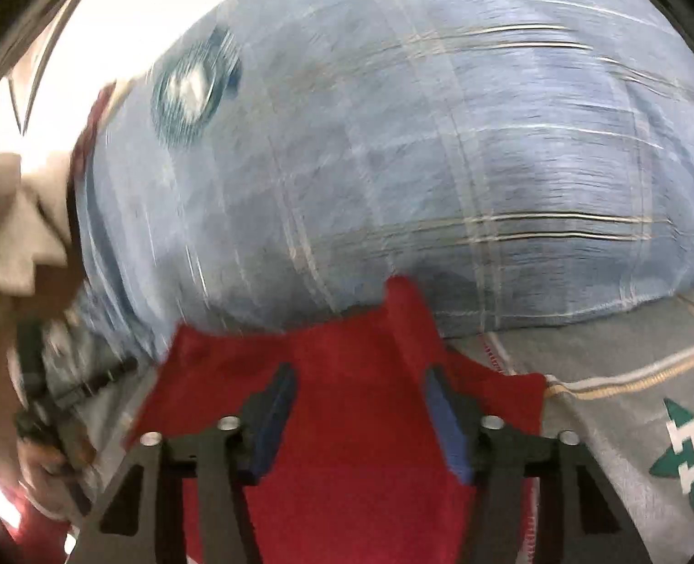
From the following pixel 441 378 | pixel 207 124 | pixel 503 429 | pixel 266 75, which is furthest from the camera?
pixel 207 124

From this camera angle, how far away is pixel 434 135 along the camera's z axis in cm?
17.2

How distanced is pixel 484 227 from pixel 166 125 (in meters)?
0.354

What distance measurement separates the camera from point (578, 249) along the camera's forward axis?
6.26 inches

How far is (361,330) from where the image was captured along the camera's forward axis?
0.735 feet

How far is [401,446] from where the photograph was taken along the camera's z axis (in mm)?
148

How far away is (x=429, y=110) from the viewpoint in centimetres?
16.4

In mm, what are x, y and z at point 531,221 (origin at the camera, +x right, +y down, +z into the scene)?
(135, -46, 168)

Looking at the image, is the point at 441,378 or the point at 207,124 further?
the point at 207,124

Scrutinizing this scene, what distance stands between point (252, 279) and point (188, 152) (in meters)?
0.163

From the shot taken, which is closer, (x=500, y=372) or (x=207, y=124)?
(x=500, y=372)

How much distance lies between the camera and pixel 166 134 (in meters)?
0.247

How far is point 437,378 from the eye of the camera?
0.099 meters

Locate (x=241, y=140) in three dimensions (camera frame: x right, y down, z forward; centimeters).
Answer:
(-10.0, -13.3, 22.5)

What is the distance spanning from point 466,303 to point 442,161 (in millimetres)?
117

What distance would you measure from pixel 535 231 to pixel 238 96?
11.02 inches

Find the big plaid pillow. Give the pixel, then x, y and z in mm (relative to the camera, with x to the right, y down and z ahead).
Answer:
[443,164], at (68, -84, 178)

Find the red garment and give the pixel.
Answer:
(362,438)

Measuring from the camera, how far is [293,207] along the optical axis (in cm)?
23.6
